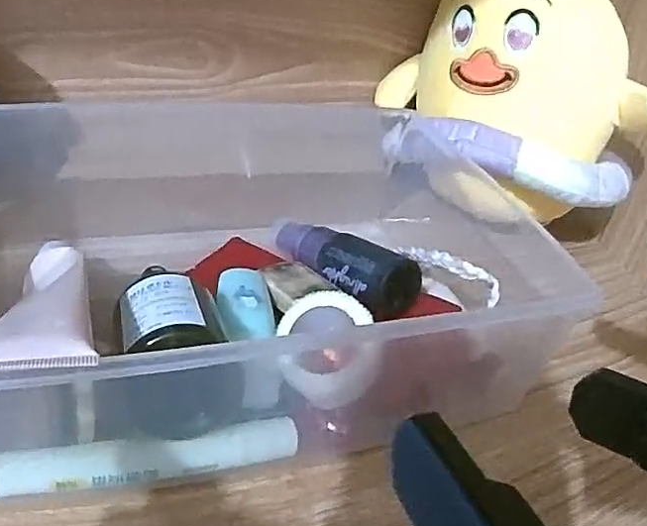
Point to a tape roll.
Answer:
(322, 322)

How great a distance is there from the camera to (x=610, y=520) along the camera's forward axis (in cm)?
23.7

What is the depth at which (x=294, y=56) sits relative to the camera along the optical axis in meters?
0.41

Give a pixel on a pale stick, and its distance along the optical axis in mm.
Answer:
(144, 466), 183 mm

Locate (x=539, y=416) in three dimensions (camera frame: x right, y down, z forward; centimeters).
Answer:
(10.9, 7.3, 28.0)

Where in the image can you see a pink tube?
[35, 312]

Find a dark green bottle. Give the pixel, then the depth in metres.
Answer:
[163, 312], 0.198 metres

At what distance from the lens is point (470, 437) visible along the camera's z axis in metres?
0.26

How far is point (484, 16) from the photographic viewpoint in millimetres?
352

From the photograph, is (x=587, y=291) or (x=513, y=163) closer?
(x=587, y=291)

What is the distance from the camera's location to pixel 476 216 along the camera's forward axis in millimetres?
302

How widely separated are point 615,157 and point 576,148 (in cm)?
6.4

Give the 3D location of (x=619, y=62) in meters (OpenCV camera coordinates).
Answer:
(0.194, -0.120, 0.339)

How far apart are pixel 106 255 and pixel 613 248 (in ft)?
1.18

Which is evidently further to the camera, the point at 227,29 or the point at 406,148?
the point at 227,29

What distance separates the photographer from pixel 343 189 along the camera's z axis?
1.152ft

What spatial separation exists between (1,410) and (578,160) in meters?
0.32

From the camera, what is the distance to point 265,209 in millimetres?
335

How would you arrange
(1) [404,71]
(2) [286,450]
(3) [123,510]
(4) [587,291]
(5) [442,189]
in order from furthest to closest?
(1) [404,71]
(5) [442,189]
(4) [587,291]
(2) [286,450]
(3) [123,510]

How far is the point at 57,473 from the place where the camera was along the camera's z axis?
17.0cm

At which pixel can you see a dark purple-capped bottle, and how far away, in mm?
(347, 263), 267 mm

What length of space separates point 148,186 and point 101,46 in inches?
4.66
